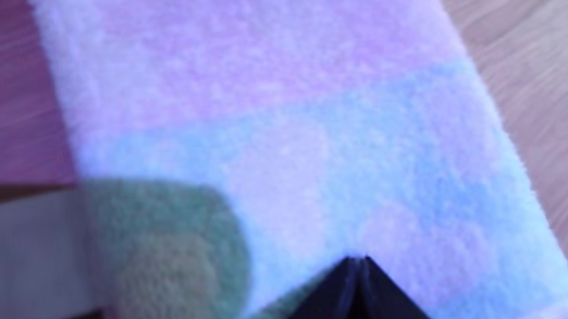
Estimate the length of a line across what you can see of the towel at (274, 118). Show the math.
Real size ≈ 12.6 cm
Opposite edges: (78, 168), (474, 68)
Size in the image = √((474 - 78)² + (168 - 68)²) = 408 px
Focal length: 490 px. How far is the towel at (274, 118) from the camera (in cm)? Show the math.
Depth = focal length × real size / size in the image = 490 × 12.6 / 408 = 15.1 cm
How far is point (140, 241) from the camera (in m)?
0.120
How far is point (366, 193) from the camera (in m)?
0.142
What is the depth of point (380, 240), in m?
0.138
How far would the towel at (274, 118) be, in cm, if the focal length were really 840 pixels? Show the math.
Depth = focal length × real size / size in the image = 840 × 12.6 / 408 = 25.9 cm
